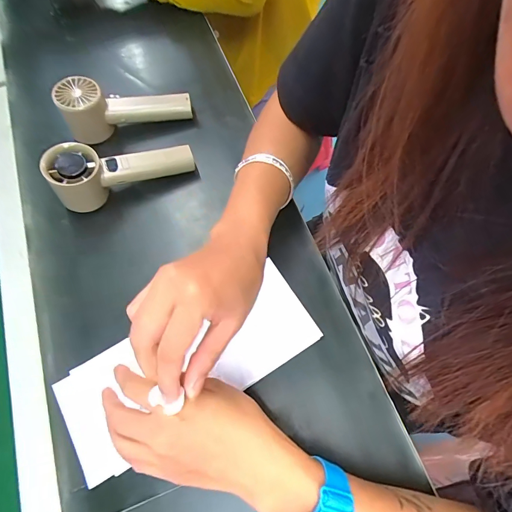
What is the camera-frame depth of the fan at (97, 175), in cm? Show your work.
Edge pixels: (38, 164), (195, 169)
Actual size parallel to the image plane ~ 18.2 cm
Size in pixels = sqrt((195 - 38)**2 + (169 - 164)**2) = 157 px
Focal length ~ 350 px
Distance from the camera = focal length * actual size / size in pixels = 350 * 18.2 / 157 = 40.6 cm
